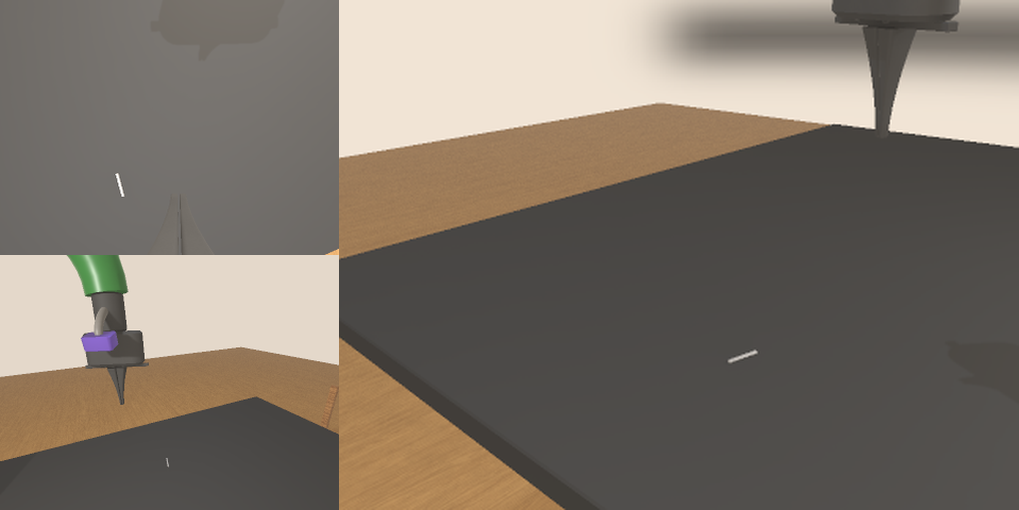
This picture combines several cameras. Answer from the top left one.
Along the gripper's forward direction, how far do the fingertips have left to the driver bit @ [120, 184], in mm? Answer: Something like 223 mm.
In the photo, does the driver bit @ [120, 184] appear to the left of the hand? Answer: yes
